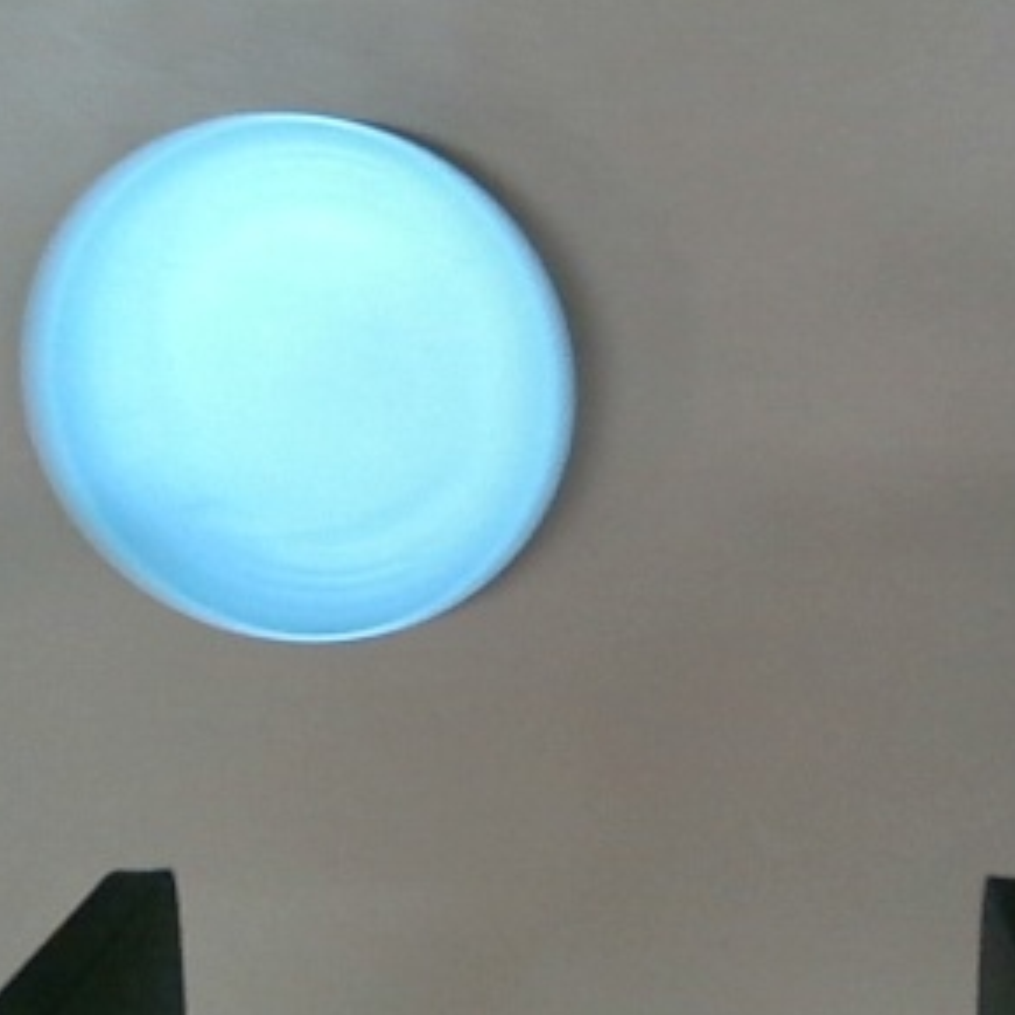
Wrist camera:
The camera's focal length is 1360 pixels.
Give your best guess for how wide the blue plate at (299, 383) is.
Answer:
20.2 cm wide.
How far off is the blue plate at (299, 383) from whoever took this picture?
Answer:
It's 52.0 cm away.
